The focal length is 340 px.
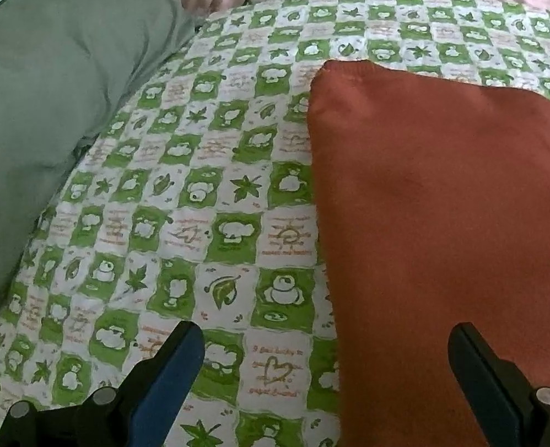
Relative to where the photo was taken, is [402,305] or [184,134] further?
[184,134]

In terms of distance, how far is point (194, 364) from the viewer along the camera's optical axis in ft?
0.344

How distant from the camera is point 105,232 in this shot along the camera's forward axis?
289 mm

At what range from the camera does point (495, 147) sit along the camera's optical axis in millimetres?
203

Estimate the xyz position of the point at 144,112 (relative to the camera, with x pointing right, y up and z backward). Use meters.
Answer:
(-0.166, 0.136, -0.387)

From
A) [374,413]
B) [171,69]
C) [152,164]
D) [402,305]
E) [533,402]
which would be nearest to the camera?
[533,402]

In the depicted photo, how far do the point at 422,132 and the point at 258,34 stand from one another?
29.5 centimetres

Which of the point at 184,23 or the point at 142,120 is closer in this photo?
the point at 142,120

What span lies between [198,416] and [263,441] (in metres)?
0.043

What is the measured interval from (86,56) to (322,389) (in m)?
0.435

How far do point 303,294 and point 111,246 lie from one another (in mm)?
178

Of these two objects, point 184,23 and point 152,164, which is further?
point 184,23

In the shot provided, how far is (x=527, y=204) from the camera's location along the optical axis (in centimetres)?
17.0

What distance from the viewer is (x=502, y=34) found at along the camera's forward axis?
0.326m

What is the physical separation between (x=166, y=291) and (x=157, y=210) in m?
0.082

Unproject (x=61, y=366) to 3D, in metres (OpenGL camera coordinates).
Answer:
(-0.177, -0.111, -0.218)

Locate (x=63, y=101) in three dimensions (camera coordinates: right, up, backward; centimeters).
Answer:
(-25.1, 14.0, -32.1)

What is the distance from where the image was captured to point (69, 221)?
1.023 ft

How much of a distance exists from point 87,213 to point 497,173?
1.187 ft

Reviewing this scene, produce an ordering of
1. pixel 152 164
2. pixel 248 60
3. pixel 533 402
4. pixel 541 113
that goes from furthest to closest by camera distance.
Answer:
pixel 248 60 > pixel 152 164 > pixel 541 113 > pixel 533 402

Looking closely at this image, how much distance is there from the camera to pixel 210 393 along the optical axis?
0.186 meters

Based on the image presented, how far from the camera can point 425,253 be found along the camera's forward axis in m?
0.167

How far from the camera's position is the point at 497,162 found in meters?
0.194
